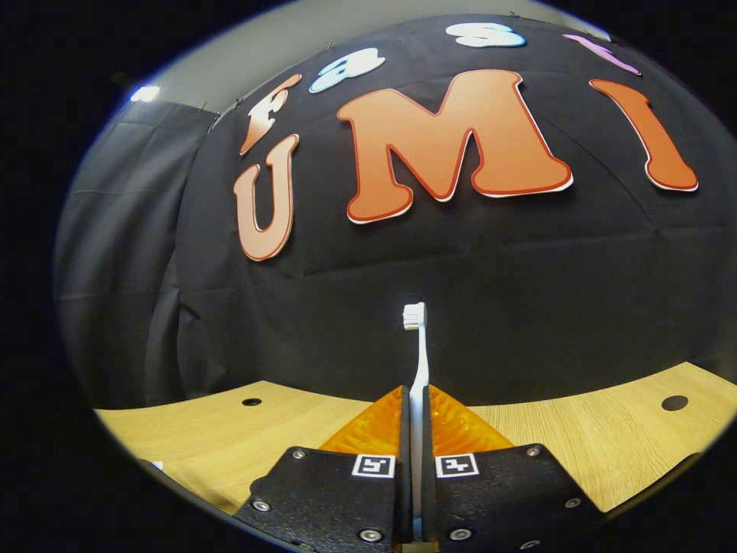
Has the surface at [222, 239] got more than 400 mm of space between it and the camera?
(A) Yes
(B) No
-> (A)
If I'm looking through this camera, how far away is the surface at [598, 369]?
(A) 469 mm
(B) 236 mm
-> (B)
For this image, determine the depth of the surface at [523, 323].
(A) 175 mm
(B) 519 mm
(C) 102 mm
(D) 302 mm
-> (D)
